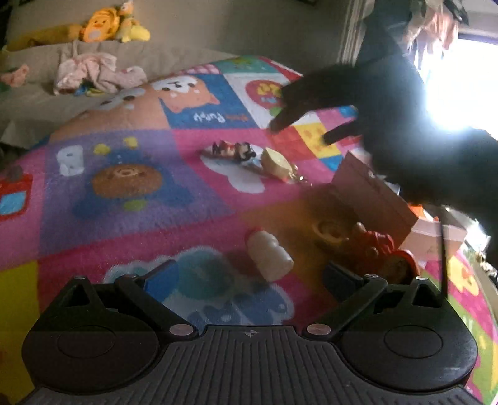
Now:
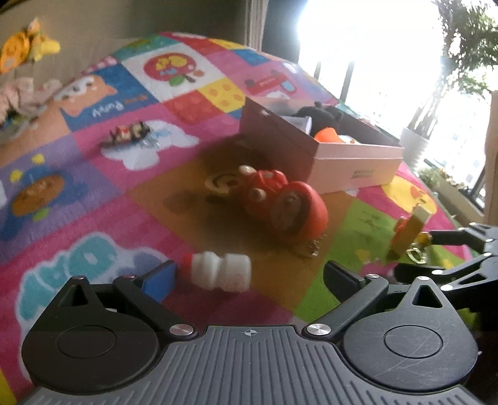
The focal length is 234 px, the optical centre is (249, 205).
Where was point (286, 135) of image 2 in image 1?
[387, 201]
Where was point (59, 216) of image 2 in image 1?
[159, 214]
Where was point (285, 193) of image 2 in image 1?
[396, 257]
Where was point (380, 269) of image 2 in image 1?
hidden
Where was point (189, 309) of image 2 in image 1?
hidden
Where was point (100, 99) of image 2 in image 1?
[202, 104]
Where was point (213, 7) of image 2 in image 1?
[304, 44]
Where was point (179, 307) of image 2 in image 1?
hidden
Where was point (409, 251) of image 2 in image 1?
hidden
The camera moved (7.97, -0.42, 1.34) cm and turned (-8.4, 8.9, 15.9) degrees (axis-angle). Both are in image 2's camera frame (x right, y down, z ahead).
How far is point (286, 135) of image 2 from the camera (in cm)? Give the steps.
Match in image 1: (387, 201)
Lens distortion: too large to triangulate
Depth by eye ≈ 27.1 cm
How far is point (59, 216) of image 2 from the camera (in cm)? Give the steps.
Match in image 1: (159, 214)
Lens distortion: too large to triangulate
Depth by eye ≈ 17.9 cm
